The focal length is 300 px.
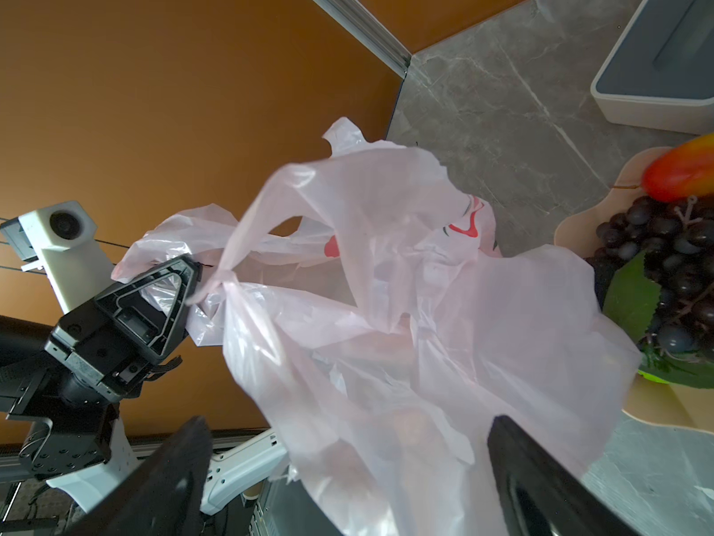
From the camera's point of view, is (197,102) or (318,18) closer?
(197,102)

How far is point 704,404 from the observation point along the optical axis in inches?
10.35

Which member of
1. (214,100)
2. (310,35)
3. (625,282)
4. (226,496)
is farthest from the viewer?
(310,35)

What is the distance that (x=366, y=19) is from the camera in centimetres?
70.9

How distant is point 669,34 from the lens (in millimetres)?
315

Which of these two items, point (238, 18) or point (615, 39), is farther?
point (238, 18)

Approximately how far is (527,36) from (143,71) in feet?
2.236

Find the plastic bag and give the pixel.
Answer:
[398,324]

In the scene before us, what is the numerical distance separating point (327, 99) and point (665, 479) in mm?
804

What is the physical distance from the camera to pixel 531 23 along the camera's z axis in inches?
20.27

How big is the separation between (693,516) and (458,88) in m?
0.657

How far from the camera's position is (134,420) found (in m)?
0.652

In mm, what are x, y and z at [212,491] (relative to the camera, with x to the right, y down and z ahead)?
(-249, 358, 521)

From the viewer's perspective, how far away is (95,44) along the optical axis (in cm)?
48.9

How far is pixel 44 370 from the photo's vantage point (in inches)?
10.30

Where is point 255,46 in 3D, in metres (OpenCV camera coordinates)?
(-0.211, -0.431, 0.617)

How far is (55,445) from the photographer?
28.1 cm

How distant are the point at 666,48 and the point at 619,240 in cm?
20.1
